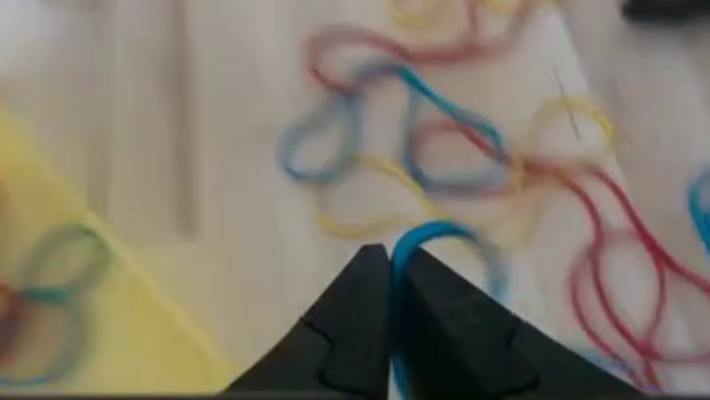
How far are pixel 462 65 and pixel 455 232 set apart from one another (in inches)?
3.21

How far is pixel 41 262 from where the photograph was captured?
0.833 ft

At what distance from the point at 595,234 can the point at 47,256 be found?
22.7 centimetres

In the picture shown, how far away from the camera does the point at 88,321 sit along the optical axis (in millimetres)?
242

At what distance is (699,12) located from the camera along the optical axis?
0.267 meters

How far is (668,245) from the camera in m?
0.232

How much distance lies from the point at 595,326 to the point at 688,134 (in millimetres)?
92

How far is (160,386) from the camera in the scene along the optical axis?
230mm

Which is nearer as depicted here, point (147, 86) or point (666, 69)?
point (666, 69)

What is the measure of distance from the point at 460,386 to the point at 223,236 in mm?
196

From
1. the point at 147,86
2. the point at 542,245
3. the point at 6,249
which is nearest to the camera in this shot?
the point at 542,245

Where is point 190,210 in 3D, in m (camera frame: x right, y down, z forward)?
(-0.072, 0.004, 0.260)

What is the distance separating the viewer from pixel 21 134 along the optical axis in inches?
11.12

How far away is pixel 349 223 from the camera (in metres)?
0.250

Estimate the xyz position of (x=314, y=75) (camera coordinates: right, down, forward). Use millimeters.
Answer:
(-19, -59, 280)

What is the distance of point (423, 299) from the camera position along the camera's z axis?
0.084m

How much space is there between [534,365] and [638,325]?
0.180 meters

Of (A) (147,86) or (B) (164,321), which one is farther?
(A) (147,86)

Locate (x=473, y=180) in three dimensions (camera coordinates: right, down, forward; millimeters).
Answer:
(49, -8, 251)

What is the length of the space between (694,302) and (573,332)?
45 mm

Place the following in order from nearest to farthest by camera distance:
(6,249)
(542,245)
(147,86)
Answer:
(542,245), (6,249), (147,86)

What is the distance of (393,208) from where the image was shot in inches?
9.83

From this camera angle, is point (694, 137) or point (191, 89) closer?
point (694, 137)
